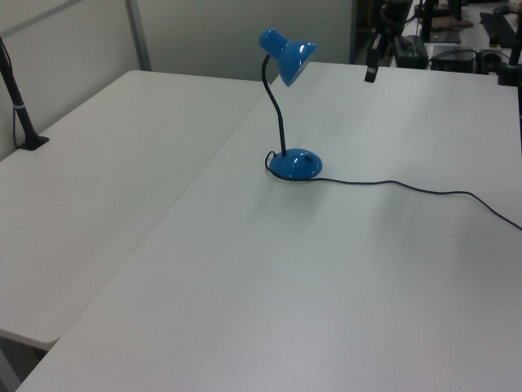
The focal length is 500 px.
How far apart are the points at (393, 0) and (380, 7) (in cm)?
2.8
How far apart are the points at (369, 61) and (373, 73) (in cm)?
3.4
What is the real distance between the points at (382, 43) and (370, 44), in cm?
3.0
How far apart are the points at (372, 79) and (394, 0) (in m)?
0.17
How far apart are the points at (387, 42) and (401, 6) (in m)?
0.07
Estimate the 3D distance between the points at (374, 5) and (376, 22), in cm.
3.3
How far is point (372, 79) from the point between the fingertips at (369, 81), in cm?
1.5
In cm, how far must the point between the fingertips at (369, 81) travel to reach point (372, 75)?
2.5
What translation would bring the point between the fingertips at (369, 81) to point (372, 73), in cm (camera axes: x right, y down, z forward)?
0.1, -1.0, -2.6
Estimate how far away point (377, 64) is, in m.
1.05
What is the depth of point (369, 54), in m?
1.03
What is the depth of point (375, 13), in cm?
100.6
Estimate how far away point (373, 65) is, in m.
1.06
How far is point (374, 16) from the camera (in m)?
1.01
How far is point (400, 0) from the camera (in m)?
0.97
